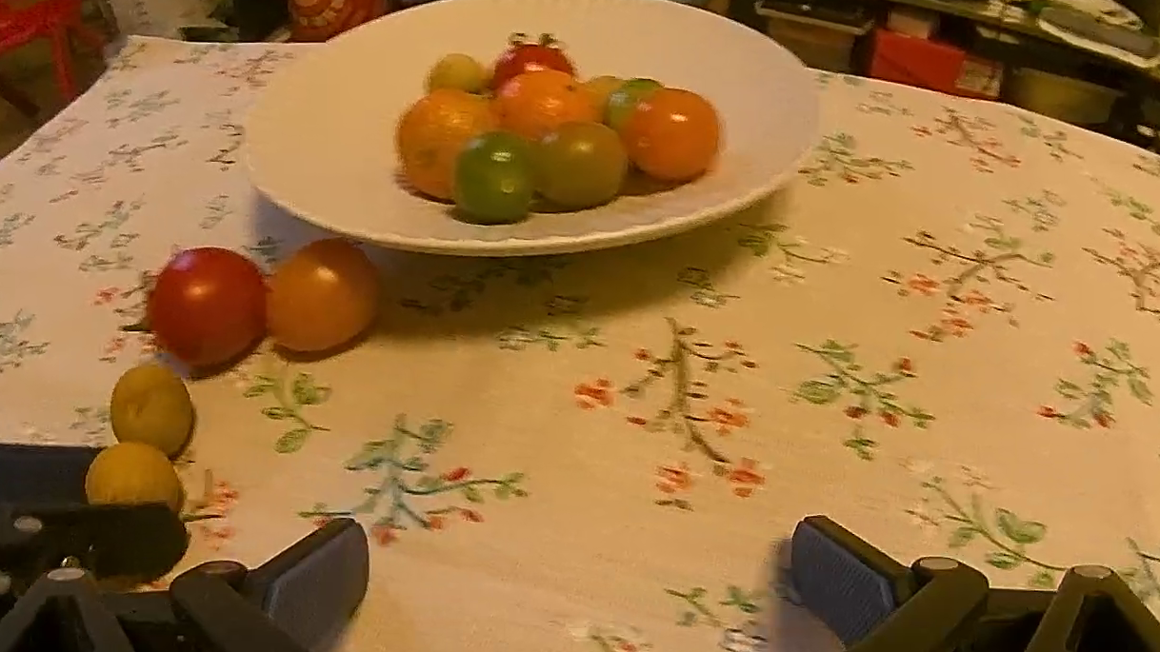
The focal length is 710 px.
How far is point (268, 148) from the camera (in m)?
0.219
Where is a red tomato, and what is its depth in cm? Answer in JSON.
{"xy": [206, 308], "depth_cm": 18.9}
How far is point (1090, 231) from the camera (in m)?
0.230
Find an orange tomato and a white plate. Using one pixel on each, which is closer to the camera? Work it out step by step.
Orange tomato: at (671, 136), depth: about 20.9 cm
White plate: at (323, 124), depth: about 24.7 cm
Depths: 20.9 < 24.7
Closer: orange tomato
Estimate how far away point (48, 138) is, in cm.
35.2
